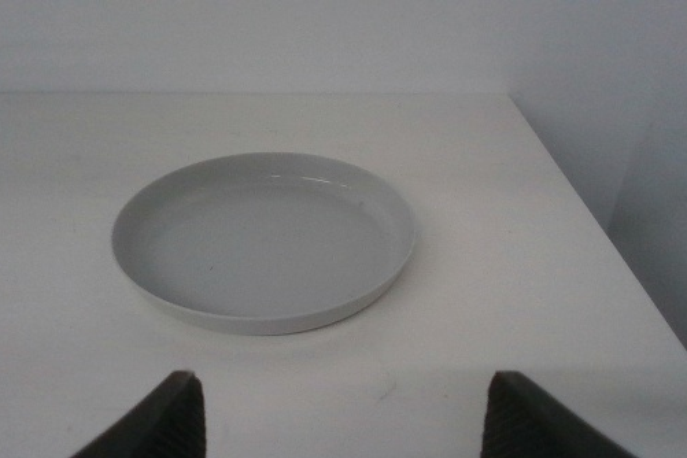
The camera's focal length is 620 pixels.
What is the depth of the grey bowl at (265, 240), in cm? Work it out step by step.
Real span ~ 18.4 cm
Opposite edges: (113, 244), (416, 244)
Apparent span = 416 - 113 = 303 px
Depth = focal length * real span / apparent span = 620 * 18.4 / 303 = 37.7 cm
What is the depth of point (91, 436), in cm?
28.4
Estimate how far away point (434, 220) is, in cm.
43.5
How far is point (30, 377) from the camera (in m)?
0.31
